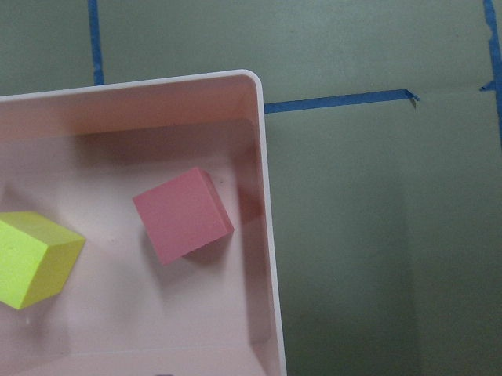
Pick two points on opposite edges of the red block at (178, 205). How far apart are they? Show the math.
Actual size ≈ 6.0 cm
Endpoints: (167, 182), (198, 247)
Size in the image = √((198 − 167)² + (247 − 182)²) = 72 px
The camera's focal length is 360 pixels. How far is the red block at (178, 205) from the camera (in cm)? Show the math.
Depth = focal length × actual size / size in the image = 360 × 6.0 / 72 = 30.0 cm
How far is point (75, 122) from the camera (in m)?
0.34
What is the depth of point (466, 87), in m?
0.35
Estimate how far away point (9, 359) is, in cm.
36.5
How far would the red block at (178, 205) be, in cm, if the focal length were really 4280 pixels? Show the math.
Depth = focal length × actual size / size in the image = 4280 × 6.0 / 72 = 356.7 cm
